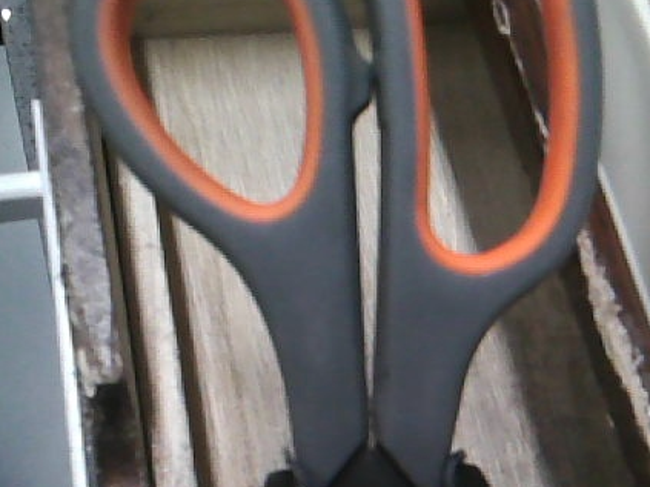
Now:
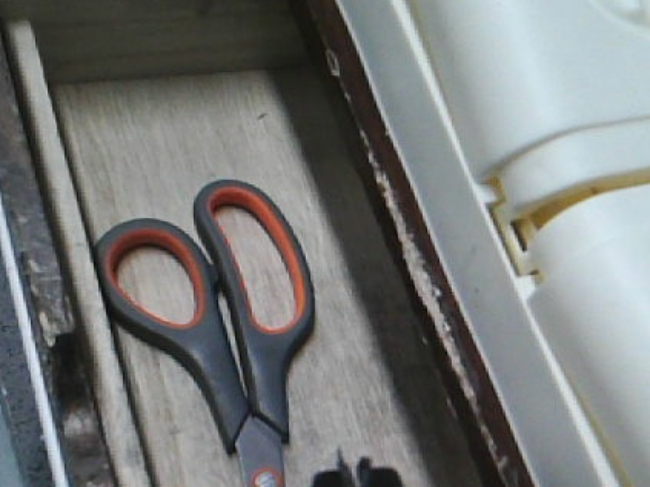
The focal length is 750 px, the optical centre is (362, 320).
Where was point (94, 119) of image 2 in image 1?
[189, 81]
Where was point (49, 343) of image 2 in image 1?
[89, 393]
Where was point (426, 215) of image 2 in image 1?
[628, 241]
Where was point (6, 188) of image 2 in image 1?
[54, 173]
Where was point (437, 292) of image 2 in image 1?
[639, 358]
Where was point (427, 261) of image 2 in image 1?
[626, 308]
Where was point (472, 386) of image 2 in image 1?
out of view
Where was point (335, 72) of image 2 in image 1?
[504, 30]
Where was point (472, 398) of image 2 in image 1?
out of view
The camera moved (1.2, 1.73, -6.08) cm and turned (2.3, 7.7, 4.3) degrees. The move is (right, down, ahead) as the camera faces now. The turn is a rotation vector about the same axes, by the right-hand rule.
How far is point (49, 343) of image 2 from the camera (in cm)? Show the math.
Match in image 1: (89, 393)
Lens distortion: small
With the camera's turn undone = (89, 393) rotated by (-2.3, -7.7, -4.3) degrees = (-26, 455)
Parallax in y = 455 - 343 = 112 px
Pixels from centre = 455 - 320 = 135 px
Depth = (focal length * move down - pixels from centre * move ahead) / parallax = (750 * 1.73 - 135 * (-6.08)) / 112 = (1297.5 - (-820.8)) / 112 = 2118.3 / 112 = 18.9 cm
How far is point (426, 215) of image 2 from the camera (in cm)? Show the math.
Match in image 1: (628, 241)
Lens distortion: small
With the camera's turn undone = (628, 241) rotated by (-2.3, -7.7, -4.3) degrees = (513, 258)
Parallax in x = 513 - 426 = 87 px
Pixels from centre = 513 - 362 = 151 px
Depth = (focal length * move right - pixels from centre * move ahead) / parallax = (750 * 1.2 - 151 * (-6.08)) / 87 = (900 - (-918.08)) / 87 = 1818.08 / 87 = 20.9 cm
